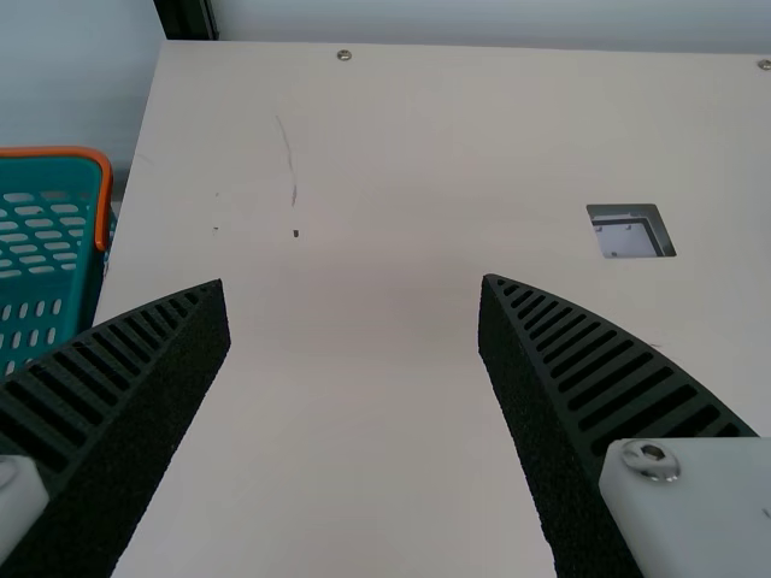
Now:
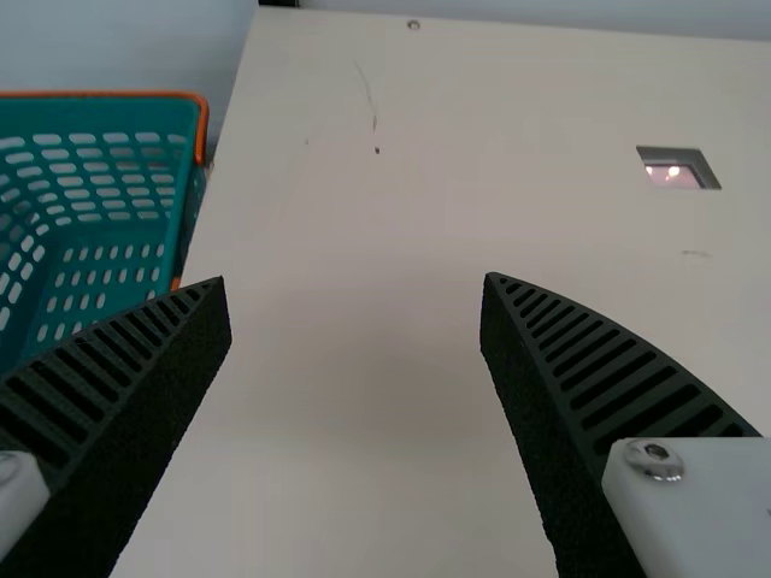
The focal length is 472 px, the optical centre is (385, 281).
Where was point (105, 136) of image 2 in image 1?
[6, 196]
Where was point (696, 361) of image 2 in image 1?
hidden
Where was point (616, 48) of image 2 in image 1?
[571, 70]
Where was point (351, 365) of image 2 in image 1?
[261, 517]
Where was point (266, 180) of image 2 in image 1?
[170, 280]
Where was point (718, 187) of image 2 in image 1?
[673, 253]
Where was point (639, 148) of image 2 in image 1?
[588, 207]
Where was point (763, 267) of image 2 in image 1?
[714, 349]
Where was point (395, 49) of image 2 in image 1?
[321, 90]
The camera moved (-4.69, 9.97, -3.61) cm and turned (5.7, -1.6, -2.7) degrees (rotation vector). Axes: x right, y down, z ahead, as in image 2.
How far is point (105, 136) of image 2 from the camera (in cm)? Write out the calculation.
Match in image 1: (6, 196)
Lens distortion: small
Without the rotation = (6, 196) rotated by (-5.7, 1.6, 2.7) degrees = (36, 228)
Shift in y = 228 - 136 = 92 px
Pixels from centre = 228 - 281 = -53 px
Depth = (focal length × move down - pixels from centre × move ahead) / shift = (472 × 9.97 - (-53) × (-3.61)) / 92 = (4705.84 - 191.33) / 92 = 4514.51 / 92 = 49.1 cm
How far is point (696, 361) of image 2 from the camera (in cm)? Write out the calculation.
Match in image 1: hidden, so can't triangulate
Depth by eye ≈ 29.6 cm
